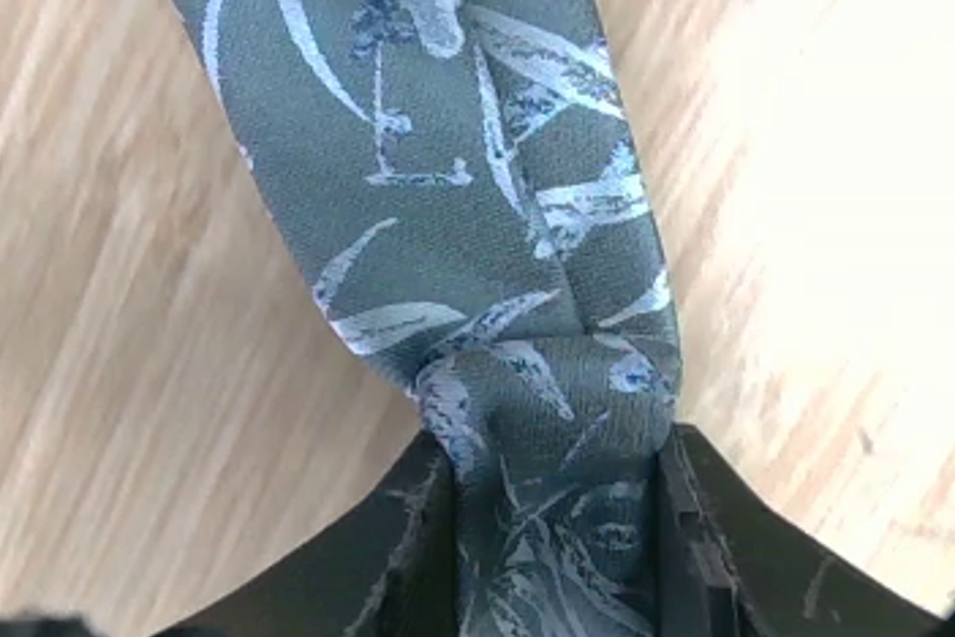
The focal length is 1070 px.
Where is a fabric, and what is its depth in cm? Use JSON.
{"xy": [409, 69], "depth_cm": 13.0}
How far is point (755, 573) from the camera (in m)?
0.087
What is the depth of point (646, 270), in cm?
14.0
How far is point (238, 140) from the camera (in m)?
0.131
